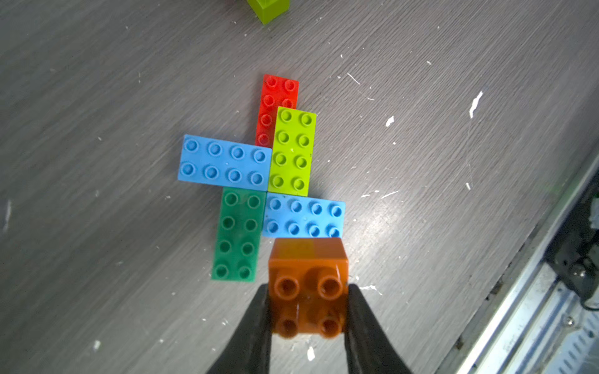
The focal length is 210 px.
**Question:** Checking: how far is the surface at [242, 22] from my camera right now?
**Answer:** about 20.3 cm

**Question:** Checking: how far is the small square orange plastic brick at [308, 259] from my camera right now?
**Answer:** about 8.1 cm

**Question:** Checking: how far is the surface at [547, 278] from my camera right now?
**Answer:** about 25.1 cm

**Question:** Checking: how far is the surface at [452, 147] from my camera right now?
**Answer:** about 23.8 cm

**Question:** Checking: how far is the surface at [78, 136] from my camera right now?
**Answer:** about 17.2 cm

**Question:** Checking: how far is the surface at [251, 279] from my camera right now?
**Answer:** about 15.0 cm

